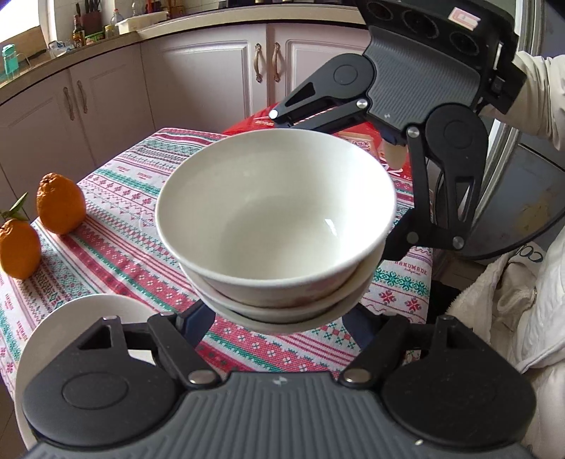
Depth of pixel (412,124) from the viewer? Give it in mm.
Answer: 137mm
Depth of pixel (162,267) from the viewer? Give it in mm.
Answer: 268mm
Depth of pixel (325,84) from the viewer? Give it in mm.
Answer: 165mm
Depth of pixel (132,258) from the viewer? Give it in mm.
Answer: 274mm
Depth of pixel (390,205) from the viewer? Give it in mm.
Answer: 101mm
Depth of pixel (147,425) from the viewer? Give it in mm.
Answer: 38mm
